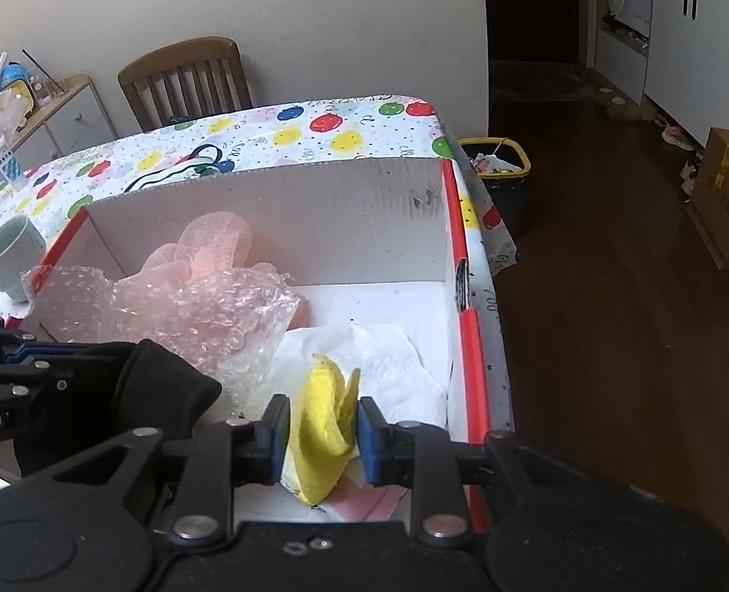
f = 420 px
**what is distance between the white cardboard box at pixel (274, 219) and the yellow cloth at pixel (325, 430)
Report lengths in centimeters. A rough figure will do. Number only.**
19

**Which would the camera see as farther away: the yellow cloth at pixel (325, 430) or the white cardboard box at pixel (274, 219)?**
white cardboard box

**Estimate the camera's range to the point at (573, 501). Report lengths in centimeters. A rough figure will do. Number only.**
6

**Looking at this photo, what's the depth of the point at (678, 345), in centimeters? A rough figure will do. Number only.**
104

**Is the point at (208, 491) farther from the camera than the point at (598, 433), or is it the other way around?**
point at (598, 433)

